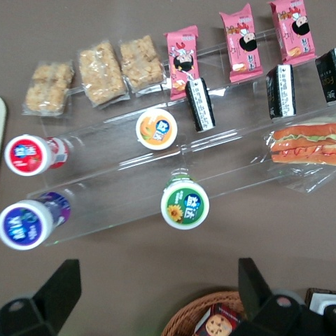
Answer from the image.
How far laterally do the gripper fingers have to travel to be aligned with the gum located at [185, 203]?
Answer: Right by 0.7 in
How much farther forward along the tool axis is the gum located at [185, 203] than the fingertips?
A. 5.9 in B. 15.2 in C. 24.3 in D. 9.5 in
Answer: A. 5.9 in
